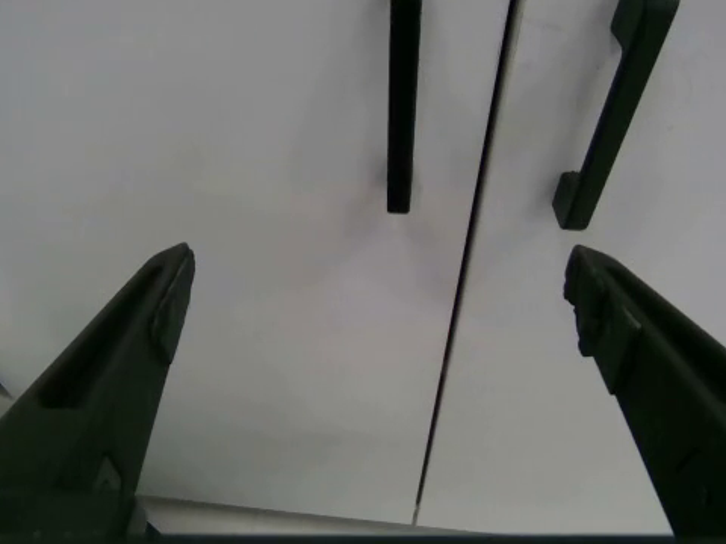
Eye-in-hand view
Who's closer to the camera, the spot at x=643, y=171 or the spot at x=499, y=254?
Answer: the spot at x=643, y=171
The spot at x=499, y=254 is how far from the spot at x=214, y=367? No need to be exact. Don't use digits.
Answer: twenty-four centimetres
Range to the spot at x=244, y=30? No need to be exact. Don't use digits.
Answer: twenty-one centimetres
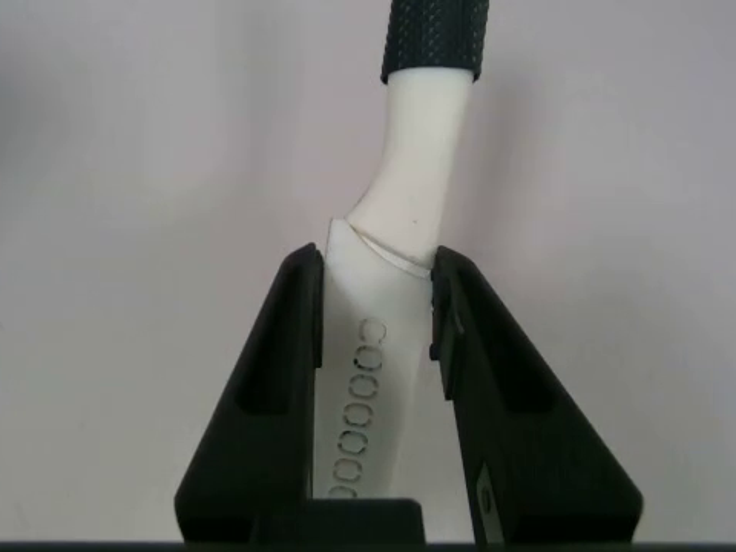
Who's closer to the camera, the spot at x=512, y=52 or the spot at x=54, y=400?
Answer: the spot at x=54, y=400
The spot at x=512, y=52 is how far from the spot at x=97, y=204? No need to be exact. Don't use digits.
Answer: twenty centimetres
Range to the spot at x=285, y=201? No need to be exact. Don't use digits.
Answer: twenty-two centimetres
